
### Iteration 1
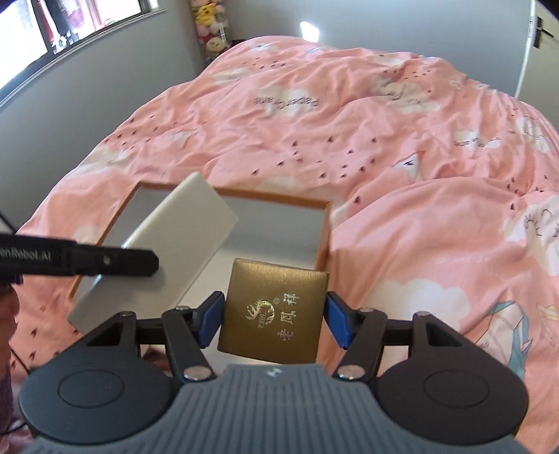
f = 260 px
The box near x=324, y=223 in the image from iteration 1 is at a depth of 299 millimetres.
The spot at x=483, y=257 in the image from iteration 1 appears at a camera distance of 248 millimetres.

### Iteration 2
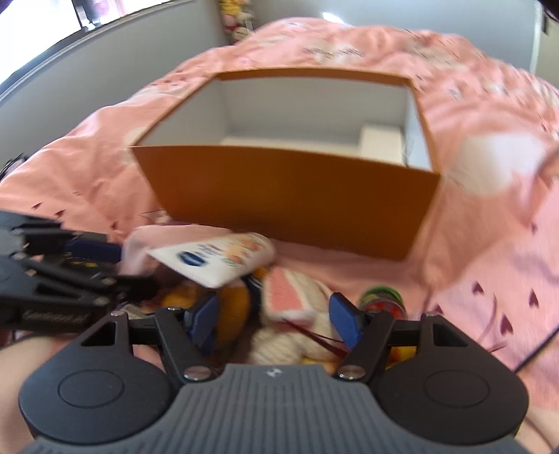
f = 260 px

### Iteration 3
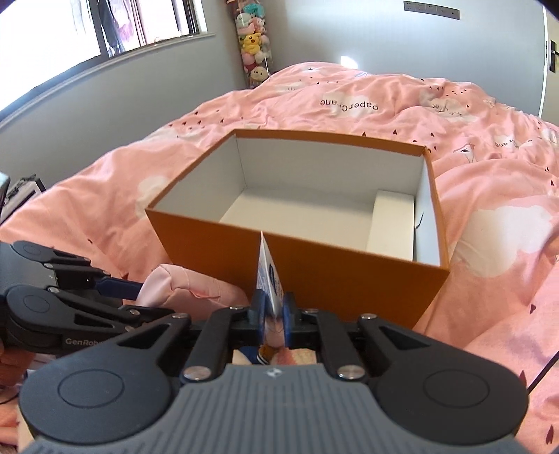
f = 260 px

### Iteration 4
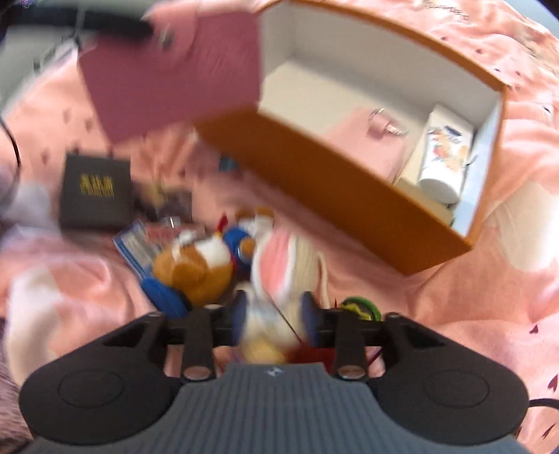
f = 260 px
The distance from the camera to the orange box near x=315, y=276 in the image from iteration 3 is 225 millimetres.
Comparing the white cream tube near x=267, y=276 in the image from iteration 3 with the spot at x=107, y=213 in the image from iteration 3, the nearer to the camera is the white cream tube near x=267, y=276 in the image from iteration 3.
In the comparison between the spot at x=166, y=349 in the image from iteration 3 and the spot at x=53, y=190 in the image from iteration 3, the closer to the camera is the spot at x=166, y=349 in the image from iteration 3.
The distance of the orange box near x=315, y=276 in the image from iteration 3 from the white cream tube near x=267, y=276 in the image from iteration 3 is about 104 millimetres.
